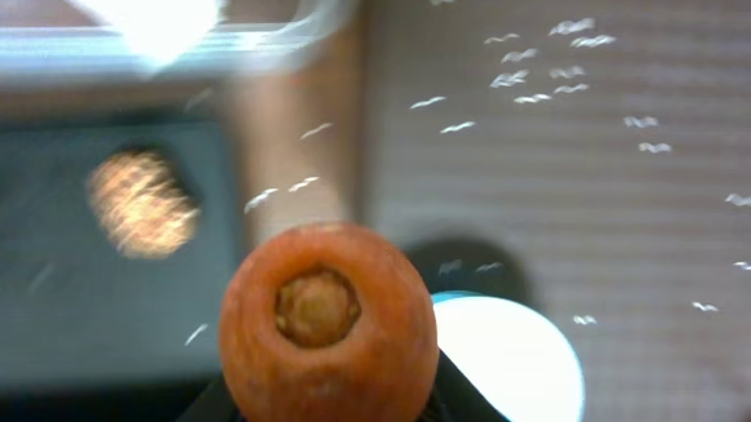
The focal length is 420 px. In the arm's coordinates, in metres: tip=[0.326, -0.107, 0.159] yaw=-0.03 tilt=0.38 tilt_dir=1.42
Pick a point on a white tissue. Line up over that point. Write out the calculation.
White tissue: at (159, 7)
Spot straight below the gripper: (327, 236)
Error right in the picture: about -0.096 m
Error up in the picture: about 0.132 m
Picture right, in the arm's axes = (cos(yaw), sin(yaw)) = (cos(-0.03), sin(-0.03)) = (1.000, -0.030)
Picture up, in the arm's axes = (-sin(yaw), cos(yaw)) = (0.030, 1.000)
Move = error right * picture right + error up * picture up = -0.096 * (1.000, -0.030) + 0.132 * (0.030, 1.000) = (-0.092, 0.135) m
Goal = tip + move = (0.326, -0.107) + (-0.092, 0.135) = (0.234, 0.028) m
Distance to move = sqrt((-0.092)^2 + 0.135^2) = 0.163 m
Lined up before moving (within 0.02 m)? 0.163 >= 0.02, so no
